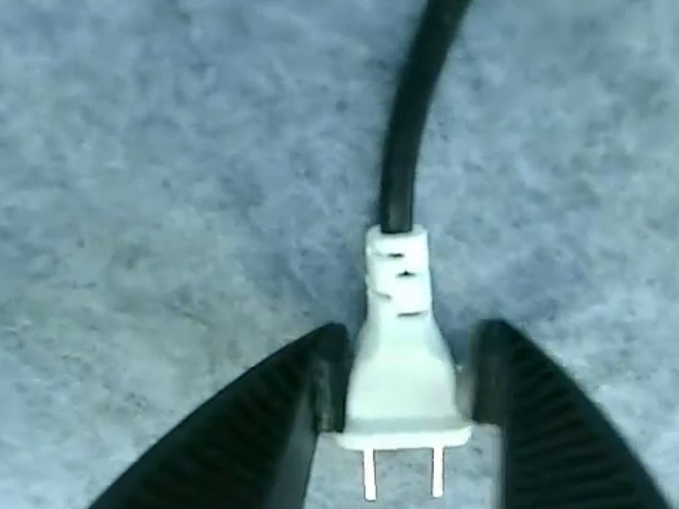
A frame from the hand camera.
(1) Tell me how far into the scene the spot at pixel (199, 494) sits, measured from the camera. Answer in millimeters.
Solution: 89 millimeters.
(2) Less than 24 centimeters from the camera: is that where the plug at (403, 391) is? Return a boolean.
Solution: True
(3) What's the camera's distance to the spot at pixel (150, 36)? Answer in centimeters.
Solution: 8.7 centimeters.
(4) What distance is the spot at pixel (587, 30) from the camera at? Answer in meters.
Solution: 0.074 meters.
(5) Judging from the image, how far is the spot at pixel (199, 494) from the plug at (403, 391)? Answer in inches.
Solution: 1.3 inches.
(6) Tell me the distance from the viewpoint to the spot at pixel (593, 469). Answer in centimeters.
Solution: 8.7 centimeters.
